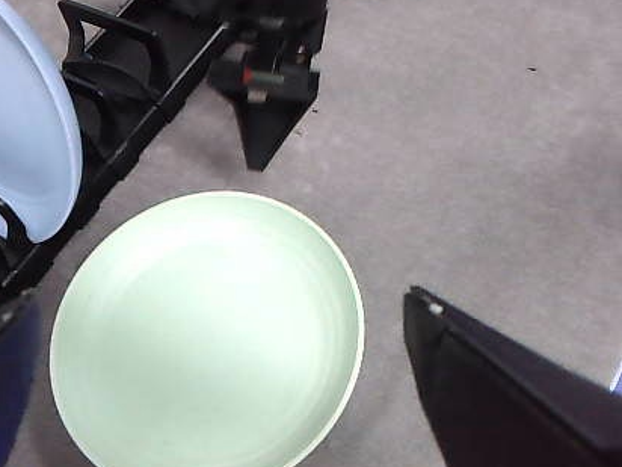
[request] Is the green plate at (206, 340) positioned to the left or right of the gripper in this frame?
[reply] Left
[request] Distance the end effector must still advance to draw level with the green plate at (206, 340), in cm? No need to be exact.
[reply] 27 cm
